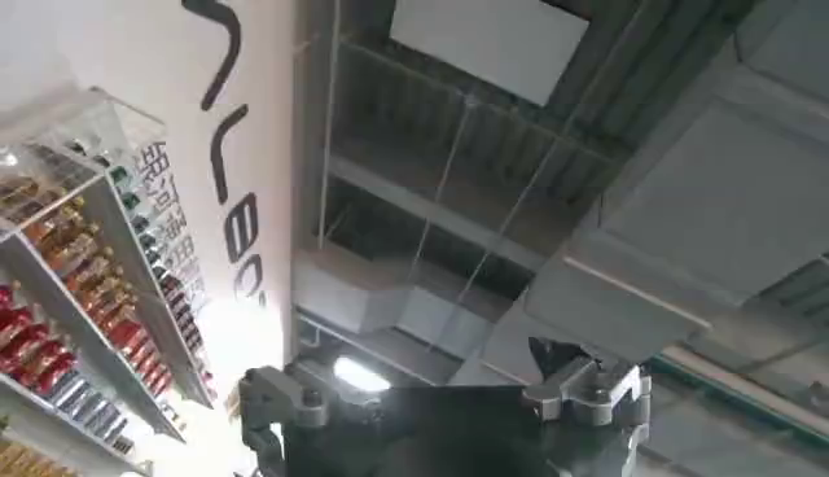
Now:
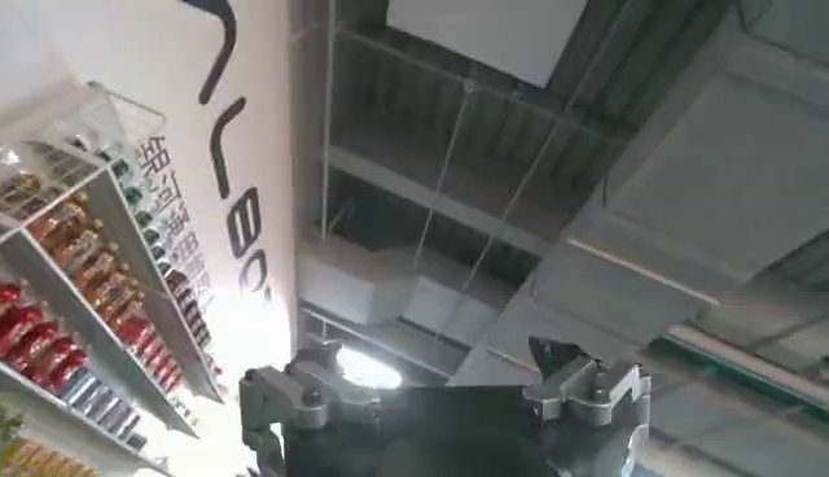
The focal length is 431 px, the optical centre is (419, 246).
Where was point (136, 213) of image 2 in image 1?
[133, 217]
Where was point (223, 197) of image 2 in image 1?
[221, 202]
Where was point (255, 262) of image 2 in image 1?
[251, 267]
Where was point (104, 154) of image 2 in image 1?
[103, 160]
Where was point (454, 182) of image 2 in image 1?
[452, 194]
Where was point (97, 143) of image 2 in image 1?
[97, 148]
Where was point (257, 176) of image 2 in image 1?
[256, 183]
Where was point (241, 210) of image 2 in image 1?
[239, 215]
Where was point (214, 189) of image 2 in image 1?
[212, 194]
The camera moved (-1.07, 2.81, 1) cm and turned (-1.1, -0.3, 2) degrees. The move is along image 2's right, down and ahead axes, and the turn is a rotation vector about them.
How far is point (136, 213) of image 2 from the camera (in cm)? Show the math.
Same point in image 1: (133, 217)
Lens distortion: small
With the camera's turn undone = (133, 217) rotated by (1.1, 0.3, -2) degrees = (135, 219)
Parallax in y = 219 - 213 = 6 px, too small to triangulate
Depth ≈ 175.0 cm
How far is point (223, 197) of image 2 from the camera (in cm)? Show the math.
Same point in image 1: (221, 202)
Lens distortion: small
With the camera's turn undone = (221, 202) rotated by (1.1, 0.3, -2) degrees = (222, 201)
Parallax in y = 201 - 197 = 4 px, too small to triangulate
Depth ≈ 302.6 cm
